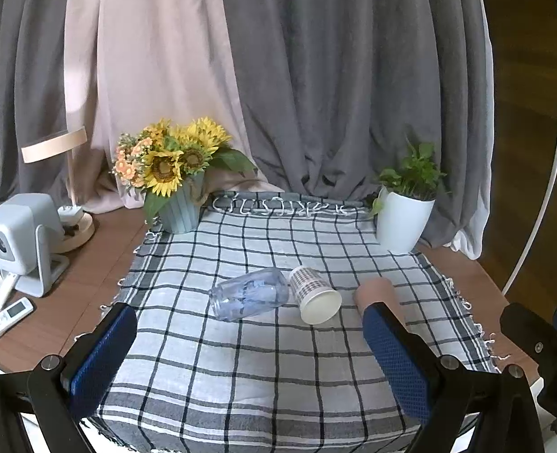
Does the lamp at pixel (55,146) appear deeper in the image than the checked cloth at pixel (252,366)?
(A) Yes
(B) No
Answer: A
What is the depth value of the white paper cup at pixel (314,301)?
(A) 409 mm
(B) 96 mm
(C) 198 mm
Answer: A
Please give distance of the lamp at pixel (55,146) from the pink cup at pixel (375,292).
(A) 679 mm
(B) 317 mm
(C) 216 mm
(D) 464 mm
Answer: A
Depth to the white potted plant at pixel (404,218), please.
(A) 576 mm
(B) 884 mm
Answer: A
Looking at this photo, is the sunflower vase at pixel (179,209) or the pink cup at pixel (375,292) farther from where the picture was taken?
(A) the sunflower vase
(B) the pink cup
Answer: A
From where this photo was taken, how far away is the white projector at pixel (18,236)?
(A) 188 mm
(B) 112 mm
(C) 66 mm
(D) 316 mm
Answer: D
